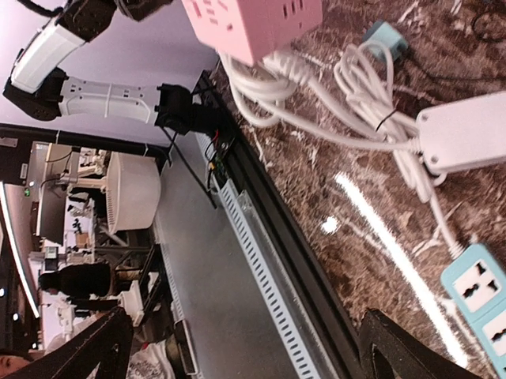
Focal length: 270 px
Query: If you slide a card upward over the picture from the bottom, which of the teal power strip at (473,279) or the pink adapter disappears later?
Result: the pink adapter
Query: Splitting the image down the middle and listing items per half, on which half's list, right or left, does the teal power strip not appear?
Result: left
Query: Taking leftward in the camera view as positive, is the sideways position of the teal power strip minus that of the gripper positive or negative?
Result: negative
Query: A mislabeled point sits on the white plug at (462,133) although it was supposed to mark the pink adapter. Is the mistake an offset to the left or right?
Result: right
Query: Measuring the white plug's sideways offset from the gripper along the camera's left-to-right axis, is it positive or negative?
Result: positive
